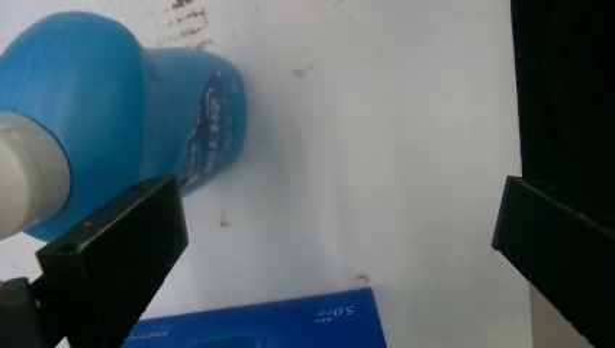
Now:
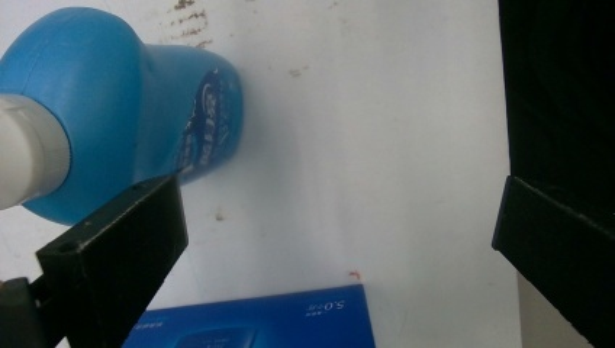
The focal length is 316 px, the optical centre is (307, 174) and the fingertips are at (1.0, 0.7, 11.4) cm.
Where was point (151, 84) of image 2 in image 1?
[154, 93]
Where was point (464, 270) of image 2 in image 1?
[475, 271]
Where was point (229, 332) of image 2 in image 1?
[238, 341]
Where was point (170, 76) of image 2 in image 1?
[173, 82]
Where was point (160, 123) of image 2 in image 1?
[164, 134]
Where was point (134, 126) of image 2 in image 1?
[137, 140]
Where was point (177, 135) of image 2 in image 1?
[182, 145]
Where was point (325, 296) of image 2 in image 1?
[334, 301]
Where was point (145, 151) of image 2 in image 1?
[150, 166]
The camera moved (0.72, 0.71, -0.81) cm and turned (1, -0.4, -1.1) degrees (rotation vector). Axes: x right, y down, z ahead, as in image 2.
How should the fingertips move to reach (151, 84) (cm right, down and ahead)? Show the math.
In image 1: (154, 93)
Lens distortion: small
Without the rotation = (154, 93) rotated by (-1, 0.4, 1.1) degrees = (159, 96)
Parallax in y = 96 - 84 = 12 px
Pixels from centre = 96 - 174 = -78 px
Depth = (focal length · move down - pixels from centre · move ahead) / parallax = (316 · 0.71 - (-78) · (-0.81)) / 12 = (224.36 - 63.18) / 12 = 161.18 / 12 = 13.4 cm
Right of the camera = (x - centre x) · depth / focal length = (151 - 307) · 13.4 / 316 = -6.6 cm
Down from the camera = (y - centre y) · depth / focal length = (84 - 174) · 13.4 / 316 = -3.8 cm
From the fingertips = (right, down, depth) - fingertips = (-6.6, -3.8, 13.4) - (1.0, 0.7, 11.4) = (-7.6, -4.5, 2.0) cm
Would closing now pinch that exact spot? no
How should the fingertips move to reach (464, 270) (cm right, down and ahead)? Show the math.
In image 1: (475, 271)
Lens distortion: small
Without the rotation = (475, 271) rotated by (-1, 0.4, 1.1) degrees = (477, 281)
Parallax in x = 477 - 464 = 13 px
Pixels from centre = 477 - 307 = 170 px
Depth = (focal length · move right - pixels from centre · move ahead) / parallax = (316 · 0.72 - 170 · (-0.81)) / 13 = (227.52 - (-137.7)) / 13 = 365.22 / 13 = 28.1 cm
Right of the camera ≈ 14.1 cm
Down from the camera ≈ 8.7 cm
From the fingertips = (right, down, depth) - fingertips = (14.1, 8.7, 28.1) - (1.0, 0.7, 11.4) = (13.1, 8.0, 16.7) cm
Would closing now pinch that exact spot? no
